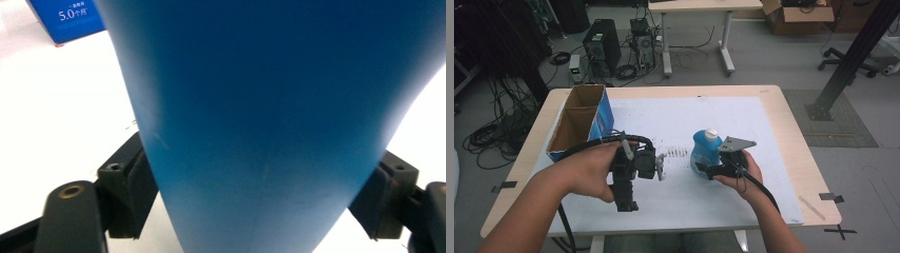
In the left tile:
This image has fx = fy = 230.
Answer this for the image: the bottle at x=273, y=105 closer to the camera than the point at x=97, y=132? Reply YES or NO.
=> YES.
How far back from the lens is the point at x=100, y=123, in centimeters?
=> Somewhere near 20.0 cm.
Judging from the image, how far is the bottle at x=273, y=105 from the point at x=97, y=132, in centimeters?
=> 19.4 cm
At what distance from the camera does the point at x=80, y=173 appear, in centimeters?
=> Estimated at 16.7 cm.
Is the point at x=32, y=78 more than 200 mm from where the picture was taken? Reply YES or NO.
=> YES.
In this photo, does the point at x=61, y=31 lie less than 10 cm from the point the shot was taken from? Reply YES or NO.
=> NO.
